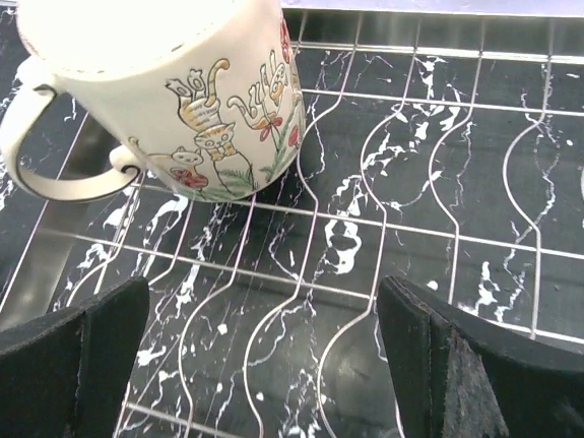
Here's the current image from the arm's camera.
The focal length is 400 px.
Q: how far are the fingertips from the cream mug near (188, 76) in centimeters? Answer: 7.9 centimeters
